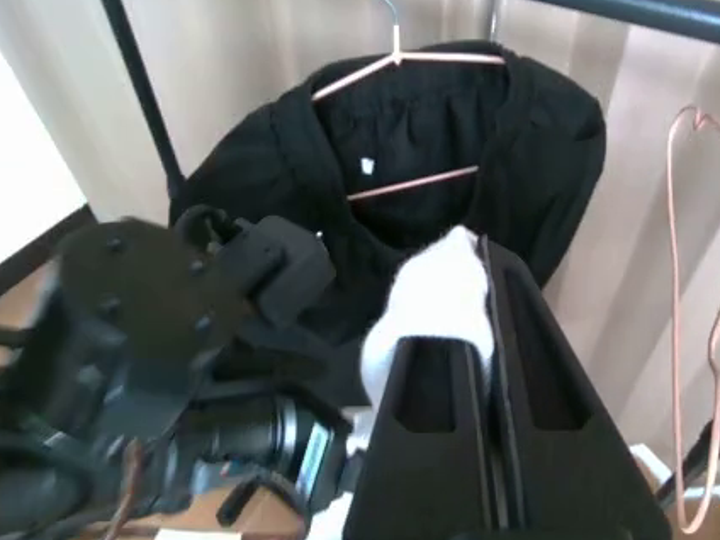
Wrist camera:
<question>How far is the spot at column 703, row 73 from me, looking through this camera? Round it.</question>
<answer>71 cm</answer>
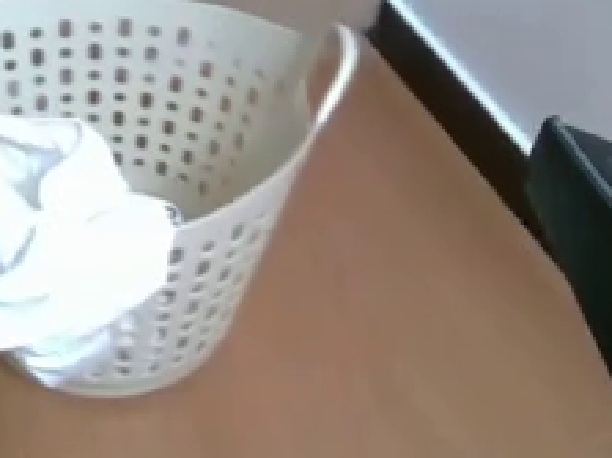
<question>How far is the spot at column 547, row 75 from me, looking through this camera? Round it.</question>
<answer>126 cm</answer>
